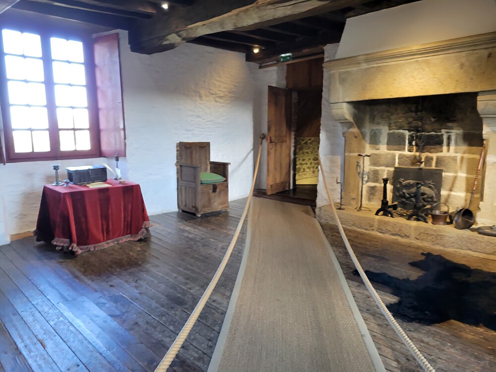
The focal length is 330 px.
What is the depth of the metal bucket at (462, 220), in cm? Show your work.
Opposite edges: (453, 218), (475, 218)
Real size ≈ 24.0 cm
Size in pixels = 475 - 453 = 22 px
Depth = focal length * real size / size in pixels = 330 * 24.0 / 22 = 360.0 cm
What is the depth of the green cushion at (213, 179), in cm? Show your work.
Opposite edges: (200, 178), (225, 178)
Real size ≈ 38.6 cm
Size in pixels = 225 - 200 = 25 px
Depth = focal length * real size / size in pixels = 330 * 38.6 / 25 = 509.5 cm
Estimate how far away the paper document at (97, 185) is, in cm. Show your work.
Opposite edges: (86, 186), (109, 184)
Real size ≈ 26.0 cm
Size in pixels = sqrt((109 - 86)^2 + (186 - 184)^2) = 23 px
Depth = focal length * real size / size in pixels = 330 * 26.0 / 23 = 373.0 cm
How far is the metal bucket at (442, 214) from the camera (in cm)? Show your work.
Opposite edges: (441, 202), (441, 225)
Real size ≈ 26.0 cm
Size in pixels = 225 - 202 = 23 px
Depth = focal length * real size / size in pixels = 330 * 26.0 / 23 = 373.0 cm
